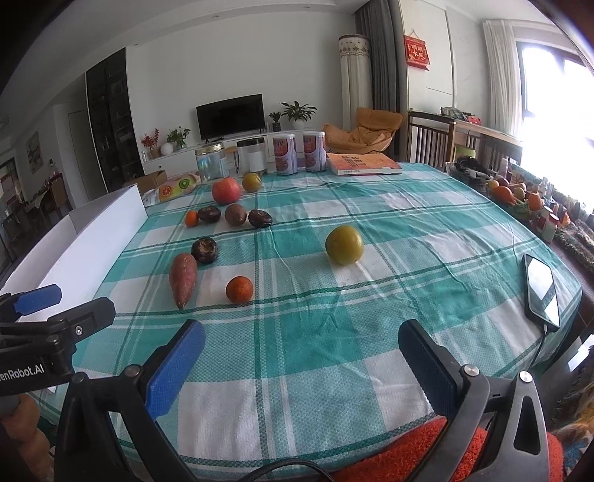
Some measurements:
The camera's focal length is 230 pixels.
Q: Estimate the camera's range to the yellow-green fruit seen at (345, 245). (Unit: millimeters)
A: 280 millimetres
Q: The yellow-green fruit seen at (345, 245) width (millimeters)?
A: 48 millimetres
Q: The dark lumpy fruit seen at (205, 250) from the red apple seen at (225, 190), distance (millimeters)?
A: 210 millimetres
